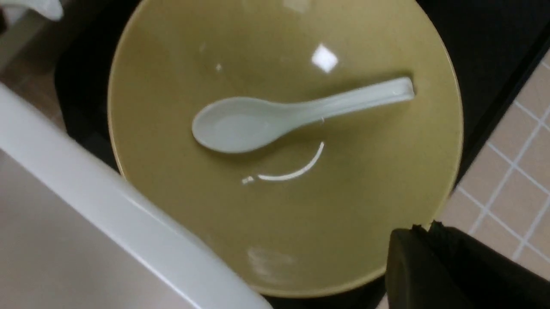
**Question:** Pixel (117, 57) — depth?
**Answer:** approx. 23.5 centimetres

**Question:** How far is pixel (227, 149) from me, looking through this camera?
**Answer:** approx. 29.8 centimetres

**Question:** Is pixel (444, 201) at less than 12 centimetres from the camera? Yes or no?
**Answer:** no

